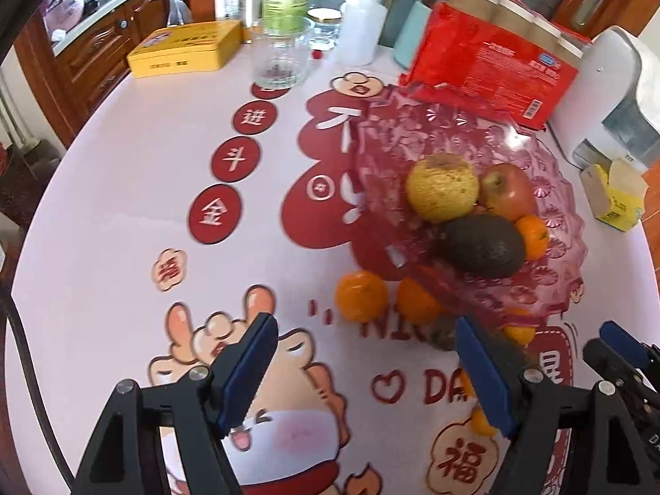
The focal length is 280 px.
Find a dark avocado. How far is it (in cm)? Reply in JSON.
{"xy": [484, 245], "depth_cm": 21.7}
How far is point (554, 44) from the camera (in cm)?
26.6
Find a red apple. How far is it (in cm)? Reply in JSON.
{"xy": [507, 191], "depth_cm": 25.4}
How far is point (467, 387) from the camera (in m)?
0.221
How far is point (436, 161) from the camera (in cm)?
24.1
